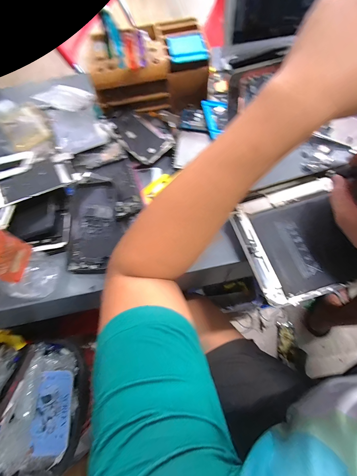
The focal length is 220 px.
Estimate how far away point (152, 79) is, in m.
0.367
